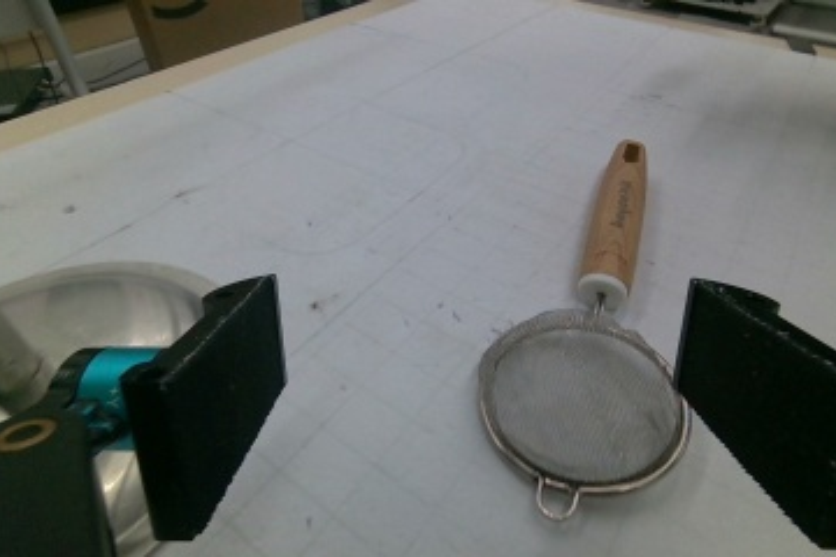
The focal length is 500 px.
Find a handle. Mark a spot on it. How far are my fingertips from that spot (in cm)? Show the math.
Where the fingertips would meet: at (475, 306), depth ≈ 11.2 cm
Handle: at (611, 237), depth ≈ 21.9 cm
Ahead = object depth - fingertip depth = 21.9 - 11.2 = 10.7 cm
Right of the fingertips ≈ 7.0 cm
Down from the fingertips ≈ -2.4 cm
Total distance = √(ahead² + right² + down²) = √(10.7² + 7.0² + (-2.4)²) = 13.0 cm
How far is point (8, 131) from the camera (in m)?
0.328
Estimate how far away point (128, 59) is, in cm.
202.0
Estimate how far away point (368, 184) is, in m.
0.281
